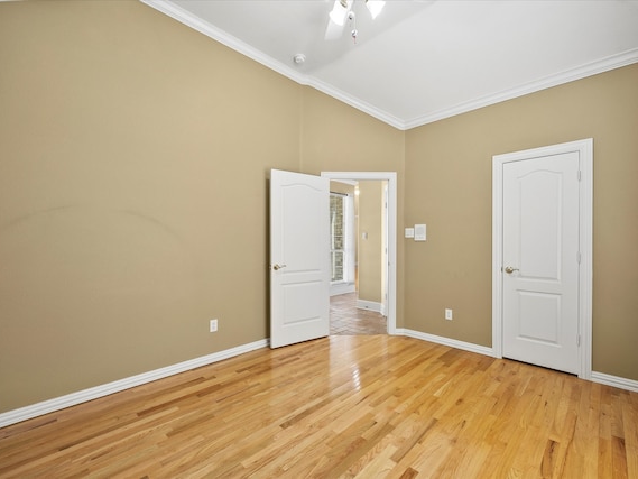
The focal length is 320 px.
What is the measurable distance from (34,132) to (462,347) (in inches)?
173

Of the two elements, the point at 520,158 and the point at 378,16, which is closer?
the point at 378,16

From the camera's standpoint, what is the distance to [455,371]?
118 inches

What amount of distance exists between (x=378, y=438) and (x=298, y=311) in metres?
1.92

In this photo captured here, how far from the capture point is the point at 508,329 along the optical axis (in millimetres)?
3299

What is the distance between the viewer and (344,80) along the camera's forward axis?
3698mm

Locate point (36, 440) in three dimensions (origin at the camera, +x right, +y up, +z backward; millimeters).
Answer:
(-1758, -1253, -2051)

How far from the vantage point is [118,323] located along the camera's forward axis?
103 inches

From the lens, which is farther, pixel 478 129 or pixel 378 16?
pixel 478 129

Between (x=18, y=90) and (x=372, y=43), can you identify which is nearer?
(x=18, y=90)

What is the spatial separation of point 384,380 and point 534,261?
1.95 metres

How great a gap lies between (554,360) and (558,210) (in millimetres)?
1468

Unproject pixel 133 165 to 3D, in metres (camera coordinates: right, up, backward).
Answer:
(-1.53, 0.62, -2.70)

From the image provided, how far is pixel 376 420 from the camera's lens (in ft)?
7.19

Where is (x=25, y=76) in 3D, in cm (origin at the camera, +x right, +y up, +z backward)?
(-198, 110, -223)

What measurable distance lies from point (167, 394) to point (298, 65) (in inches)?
140

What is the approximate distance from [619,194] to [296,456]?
3.32 metres

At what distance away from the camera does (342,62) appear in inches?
133

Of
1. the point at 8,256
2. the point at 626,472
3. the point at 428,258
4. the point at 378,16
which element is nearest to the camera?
the point at 626,472

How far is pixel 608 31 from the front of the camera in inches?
95.6

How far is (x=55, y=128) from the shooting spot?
234 centimetres

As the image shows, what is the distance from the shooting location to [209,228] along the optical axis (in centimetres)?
317

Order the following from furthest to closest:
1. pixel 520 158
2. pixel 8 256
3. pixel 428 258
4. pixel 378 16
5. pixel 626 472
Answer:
pixel 428 258, pixel 520 158, pixel 378 16, pixel 8 256, pixel 626 472
